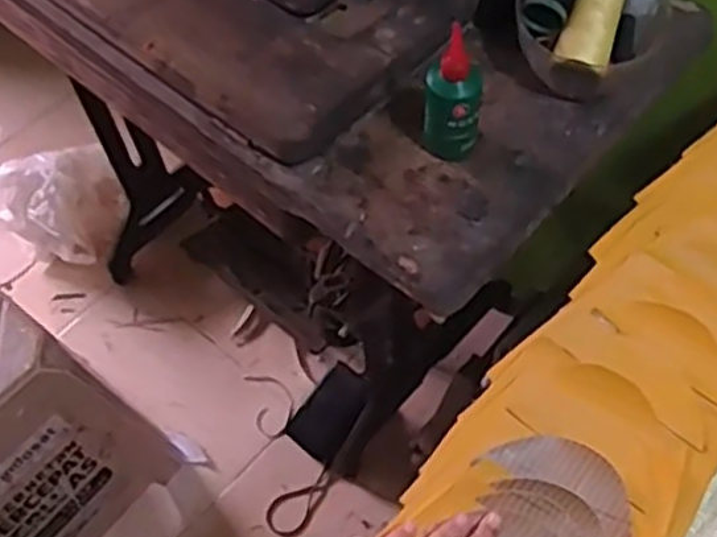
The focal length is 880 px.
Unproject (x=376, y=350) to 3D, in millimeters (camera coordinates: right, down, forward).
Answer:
(28, 114, 1202)

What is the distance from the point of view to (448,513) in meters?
0.531

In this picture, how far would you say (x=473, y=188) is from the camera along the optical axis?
0.688 m

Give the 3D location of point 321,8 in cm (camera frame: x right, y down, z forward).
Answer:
(-3.0, -22.5, 77.5)

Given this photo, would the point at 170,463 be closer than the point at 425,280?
No

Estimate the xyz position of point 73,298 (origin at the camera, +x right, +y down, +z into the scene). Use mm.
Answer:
(-489, 55, 1553)

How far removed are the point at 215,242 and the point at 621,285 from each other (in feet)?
3.425

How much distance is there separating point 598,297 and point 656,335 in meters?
0.047

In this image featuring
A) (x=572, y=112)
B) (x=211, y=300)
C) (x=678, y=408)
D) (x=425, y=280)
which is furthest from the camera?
(x=211, y=300)

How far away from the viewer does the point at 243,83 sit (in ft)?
2.336

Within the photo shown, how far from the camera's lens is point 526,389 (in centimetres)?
57.1

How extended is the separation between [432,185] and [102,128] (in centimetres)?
86.6

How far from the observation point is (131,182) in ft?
4.807

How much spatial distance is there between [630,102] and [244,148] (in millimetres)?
322

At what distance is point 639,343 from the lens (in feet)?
1.916

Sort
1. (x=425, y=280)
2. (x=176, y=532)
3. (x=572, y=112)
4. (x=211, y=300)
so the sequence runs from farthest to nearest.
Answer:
(x=211, y=300)
(x=176, y=532)
(x=572, y=112)
(x=425, y=280)

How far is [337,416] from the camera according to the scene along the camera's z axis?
1.351 meters

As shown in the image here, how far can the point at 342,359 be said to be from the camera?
142.7 centimetres

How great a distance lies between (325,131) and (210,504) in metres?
0.800

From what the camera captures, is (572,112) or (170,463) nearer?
(572,112)

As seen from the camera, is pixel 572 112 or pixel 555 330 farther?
pixel 572 112

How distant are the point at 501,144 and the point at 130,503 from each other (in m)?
0.870

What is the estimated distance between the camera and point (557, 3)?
0.681 metres
